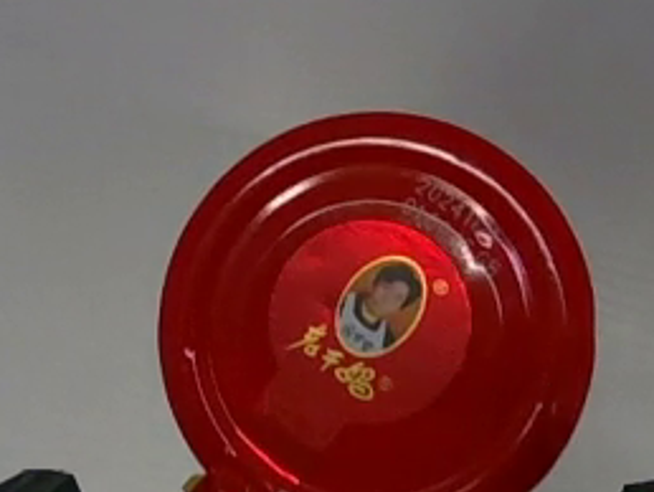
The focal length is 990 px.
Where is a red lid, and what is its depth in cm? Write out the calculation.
Location: (376, 315)
Edges: (160, 333), (594, 333)
Apparent size = 594 - 160 = 434 px
Real size ≈ 6.5 cm
Depth = focal length × real size / apparent size = 990 × 6.5 / 434 = 14.8 cm
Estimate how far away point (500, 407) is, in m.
0.146
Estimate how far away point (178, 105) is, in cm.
29.4
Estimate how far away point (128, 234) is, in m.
0.296
